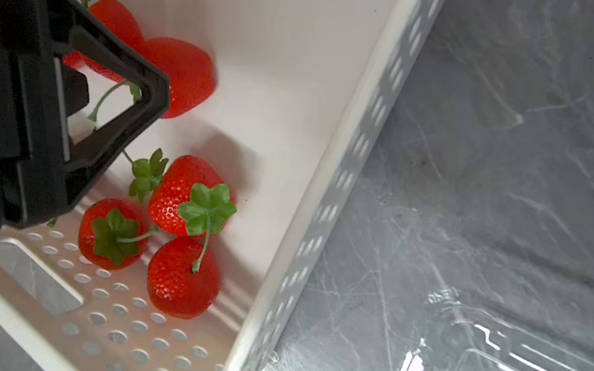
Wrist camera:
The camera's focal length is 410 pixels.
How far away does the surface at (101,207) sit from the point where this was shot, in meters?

Roughly 0.217 m from the viewpoint.

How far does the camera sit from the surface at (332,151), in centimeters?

Looks like 12.6 cm.

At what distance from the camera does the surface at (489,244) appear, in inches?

Approximately 7.3 in.

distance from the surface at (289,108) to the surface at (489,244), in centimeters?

10.9 cm

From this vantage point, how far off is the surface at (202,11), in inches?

Close to 9.3 in.

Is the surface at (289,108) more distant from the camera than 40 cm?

No.

